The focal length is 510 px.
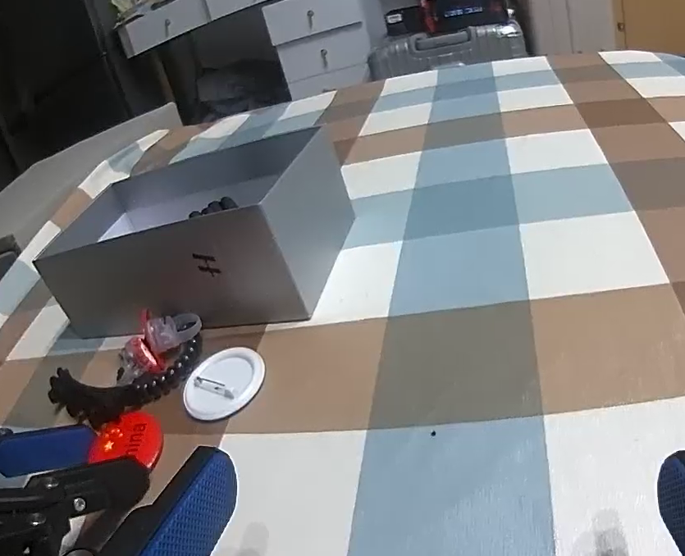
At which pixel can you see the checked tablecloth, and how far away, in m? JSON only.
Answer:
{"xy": [519, 312], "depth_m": 0.201}

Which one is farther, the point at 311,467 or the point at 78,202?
the point at 78,202

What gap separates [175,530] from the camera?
8.3 centimetres

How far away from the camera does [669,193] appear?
0.235 meters

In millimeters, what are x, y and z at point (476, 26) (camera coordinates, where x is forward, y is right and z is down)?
(1300, 353, -735)

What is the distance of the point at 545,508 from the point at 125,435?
0.178 metres

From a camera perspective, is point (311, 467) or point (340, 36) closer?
point (311, 467)

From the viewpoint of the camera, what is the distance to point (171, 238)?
9.24 inches

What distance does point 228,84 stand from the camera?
6.450 ft

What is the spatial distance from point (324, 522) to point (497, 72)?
49.8 centimetres

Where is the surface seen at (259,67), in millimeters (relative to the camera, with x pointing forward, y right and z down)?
(2004, -382, -883)

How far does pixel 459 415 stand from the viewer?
0.560 feet

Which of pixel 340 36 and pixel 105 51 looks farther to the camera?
pixel 105 51

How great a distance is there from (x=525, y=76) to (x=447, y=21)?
3.282 ft

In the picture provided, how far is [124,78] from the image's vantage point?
1.855m

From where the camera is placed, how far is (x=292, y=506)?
0.532ft

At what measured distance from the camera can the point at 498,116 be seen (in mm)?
392

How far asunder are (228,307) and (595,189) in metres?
0.212
